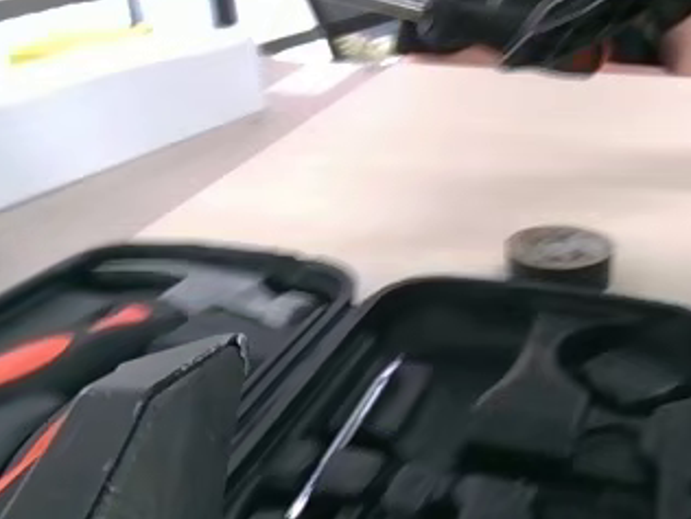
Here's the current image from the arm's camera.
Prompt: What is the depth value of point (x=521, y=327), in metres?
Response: 0.329 m, roughly.

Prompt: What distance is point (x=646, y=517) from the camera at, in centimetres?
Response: I'd estimate 23.3 cm.

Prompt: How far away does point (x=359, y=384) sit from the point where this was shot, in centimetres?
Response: It's roughly 30.6 cm from the lens.

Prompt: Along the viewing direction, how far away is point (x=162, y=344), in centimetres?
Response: Estimated at 33.2 cm.

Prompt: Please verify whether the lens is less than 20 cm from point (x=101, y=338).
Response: no

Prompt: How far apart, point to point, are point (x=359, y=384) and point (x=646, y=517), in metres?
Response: My estimate is 0.112 m.

